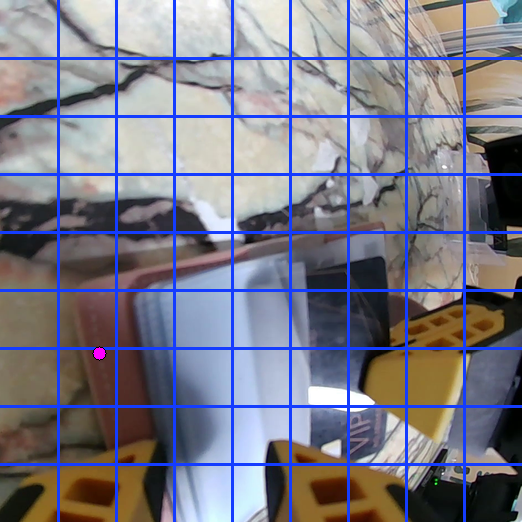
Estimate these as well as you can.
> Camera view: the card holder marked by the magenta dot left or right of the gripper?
Left.
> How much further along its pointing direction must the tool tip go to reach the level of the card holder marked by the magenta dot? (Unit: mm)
8 mm.
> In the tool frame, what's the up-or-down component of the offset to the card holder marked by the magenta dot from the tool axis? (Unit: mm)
Up 26 mm.
